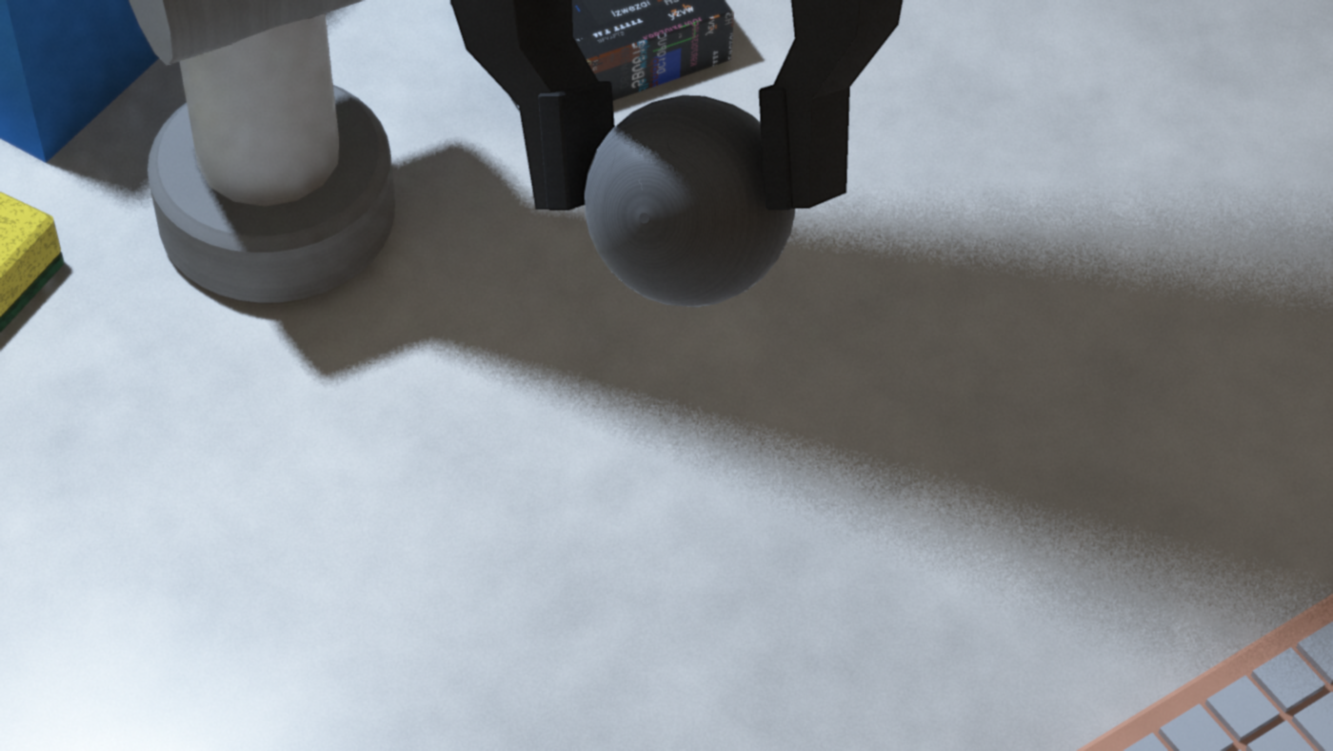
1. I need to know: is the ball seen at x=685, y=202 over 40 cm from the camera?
yes
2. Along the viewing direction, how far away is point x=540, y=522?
~83.2 cm
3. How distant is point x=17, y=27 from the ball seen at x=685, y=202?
~45.4 cm
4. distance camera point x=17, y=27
~87.0 cm
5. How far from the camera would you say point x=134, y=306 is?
~88.3 cm
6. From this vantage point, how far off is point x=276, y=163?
~85.1 cm
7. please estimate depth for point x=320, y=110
~84.8 cm
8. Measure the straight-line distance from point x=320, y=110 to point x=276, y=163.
~2.4 cm
